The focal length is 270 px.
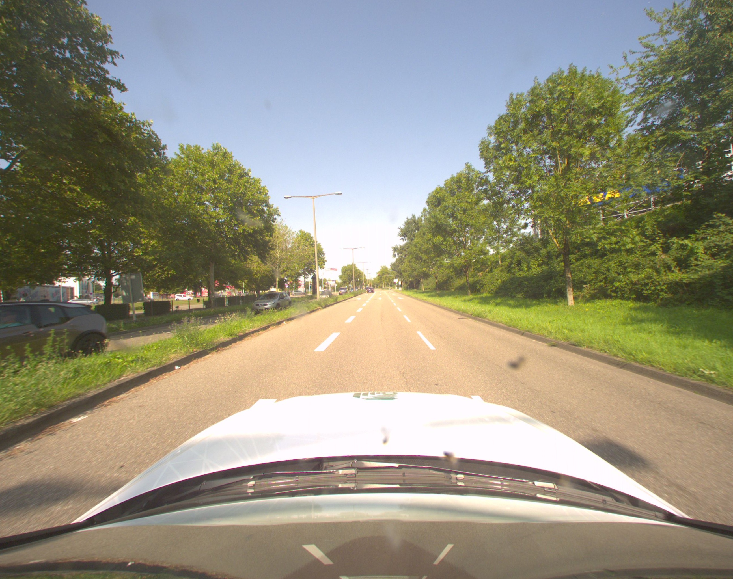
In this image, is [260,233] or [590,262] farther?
[260,233]

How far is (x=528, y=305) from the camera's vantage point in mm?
15180

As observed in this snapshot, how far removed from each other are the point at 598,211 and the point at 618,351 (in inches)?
430

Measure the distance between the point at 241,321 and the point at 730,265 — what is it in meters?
16.6

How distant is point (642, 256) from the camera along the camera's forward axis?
14025mm

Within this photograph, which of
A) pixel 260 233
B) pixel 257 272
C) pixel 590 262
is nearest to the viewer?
pixel 590 262

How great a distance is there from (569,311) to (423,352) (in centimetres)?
854

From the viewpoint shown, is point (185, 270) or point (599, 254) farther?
point (185, 270)

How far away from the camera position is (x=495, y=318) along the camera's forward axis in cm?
1121

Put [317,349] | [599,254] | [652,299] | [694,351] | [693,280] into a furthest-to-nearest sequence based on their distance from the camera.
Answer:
[599,254]
[652,299]
[693,280]
[317,349]
[694,351]

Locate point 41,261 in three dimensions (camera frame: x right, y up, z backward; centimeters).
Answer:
(-2597, 208, -2160)

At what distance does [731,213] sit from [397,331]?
14.9 meters

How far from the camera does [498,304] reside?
16.9m

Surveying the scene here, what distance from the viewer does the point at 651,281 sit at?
11.0 metres

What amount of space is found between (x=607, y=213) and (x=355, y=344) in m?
13.7

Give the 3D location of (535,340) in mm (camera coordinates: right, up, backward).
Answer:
(4654, -1479, -7780)

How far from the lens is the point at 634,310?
970 cm

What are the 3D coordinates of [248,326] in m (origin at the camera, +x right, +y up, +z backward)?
(-4.60, -1.41, -10.23)

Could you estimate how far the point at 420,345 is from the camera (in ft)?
24.7

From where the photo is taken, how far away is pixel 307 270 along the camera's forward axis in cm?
5351

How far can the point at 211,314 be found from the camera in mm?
20605

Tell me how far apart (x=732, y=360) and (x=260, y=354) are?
8482 millimetres

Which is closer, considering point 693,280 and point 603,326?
point 603,326
